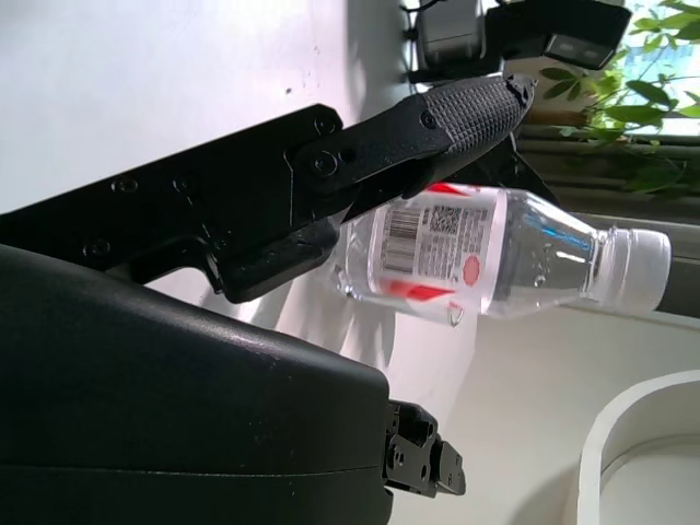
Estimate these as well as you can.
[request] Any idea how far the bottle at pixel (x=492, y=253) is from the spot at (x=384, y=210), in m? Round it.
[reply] approx. 0.05 m
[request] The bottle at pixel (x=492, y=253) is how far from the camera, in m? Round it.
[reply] approx. 0.16 m
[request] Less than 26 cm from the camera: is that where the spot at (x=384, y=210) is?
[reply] yes
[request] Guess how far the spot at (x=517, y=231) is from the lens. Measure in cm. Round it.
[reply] approx. 16 cm
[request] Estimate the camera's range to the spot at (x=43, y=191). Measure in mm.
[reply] approx. 115 mm
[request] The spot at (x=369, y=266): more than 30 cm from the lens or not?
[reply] no
